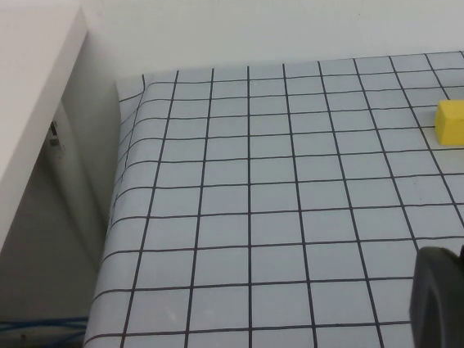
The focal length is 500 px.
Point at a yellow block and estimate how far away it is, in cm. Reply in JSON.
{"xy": [457, 123], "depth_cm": 54.3}
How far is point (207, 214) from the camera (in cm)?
49.6
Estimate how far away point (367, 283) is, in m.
0.427
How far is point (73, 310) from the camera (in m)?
1.103
